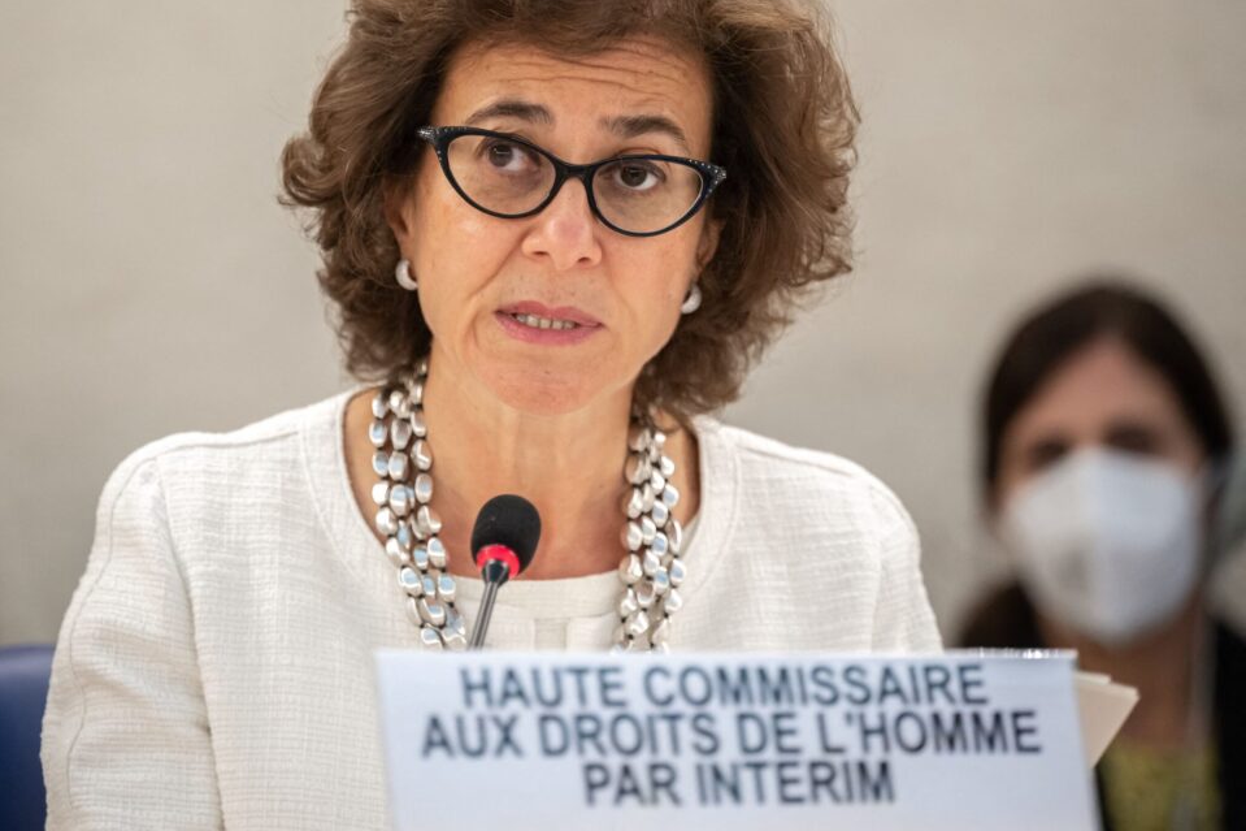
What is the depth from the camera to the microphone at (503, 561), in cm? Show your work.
Edge pixels: (519, 496), (469, 649)
Real span across the view ≈ 7.0 cm
Span in the image = sqrt((519 - 469)^2 + (649 - 496)^2) = 161 px
Focal length ≈ 5040 px
Distance from the camera = focal length * real span / span in the image = 5040 * 7.0 / 161 = 219.1 cm
